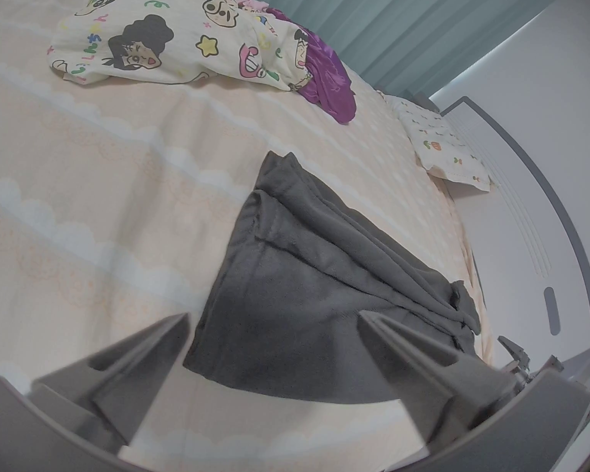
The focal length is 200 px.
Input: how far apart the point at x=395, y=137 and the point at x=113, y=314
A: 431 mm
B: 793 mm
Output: B: 793 mm
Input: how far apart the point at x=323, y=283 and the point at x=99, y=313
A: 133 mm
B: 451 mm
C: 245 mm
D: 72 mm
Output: A: 133 mm
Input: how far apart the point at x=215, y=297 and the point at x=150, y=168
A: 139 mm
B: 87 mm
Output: B: 87 mm
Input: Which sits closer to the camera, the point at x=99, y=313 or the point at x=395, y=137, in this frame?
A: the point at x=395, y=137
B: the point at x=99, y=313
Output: B: the point at x=99, y=313
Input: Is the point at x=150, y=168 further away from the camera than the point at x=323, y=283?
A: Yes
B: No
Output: B: No
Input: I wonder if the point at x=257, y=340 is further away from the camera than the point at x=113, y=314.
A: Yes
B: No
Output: A: Yes
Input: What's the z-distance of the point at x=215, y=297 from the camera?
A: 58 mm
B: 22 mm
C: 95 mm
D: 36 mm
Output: C: 95 mm
